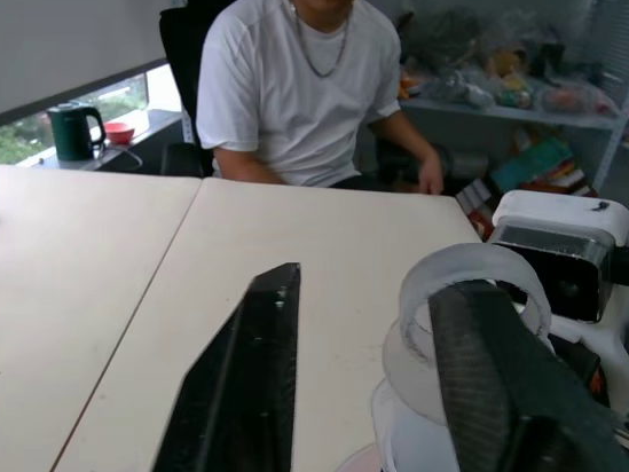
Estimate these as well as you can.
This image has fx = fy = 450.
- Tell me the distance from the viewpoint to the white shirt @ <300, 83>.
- About 93.5 centimetres.
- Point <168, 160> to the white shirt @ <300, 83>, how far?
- I get 33.9 centimetres.
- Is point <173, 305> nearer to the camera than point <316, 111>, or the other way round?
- That's point <173, 305>.
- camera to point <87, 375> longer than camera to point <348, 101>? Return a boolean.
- False
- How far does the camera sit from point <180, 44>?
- 106.6 centimetres.
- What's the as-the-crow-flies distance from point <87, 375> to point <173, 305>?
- Estimated: 9.7 centimetres.
